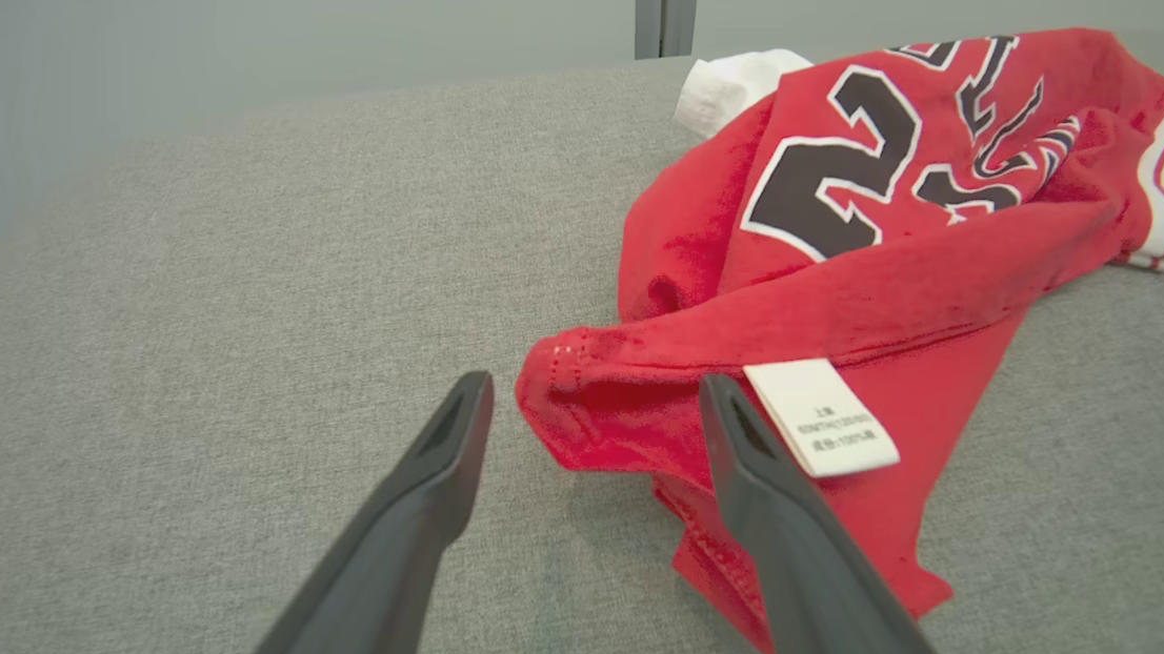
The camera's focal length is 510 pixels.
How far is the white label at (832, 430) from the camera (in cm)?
12.6
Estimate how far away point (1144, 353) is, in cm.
19.0
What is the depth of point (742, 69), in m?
0.218
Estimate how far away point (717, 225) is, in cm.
16.9
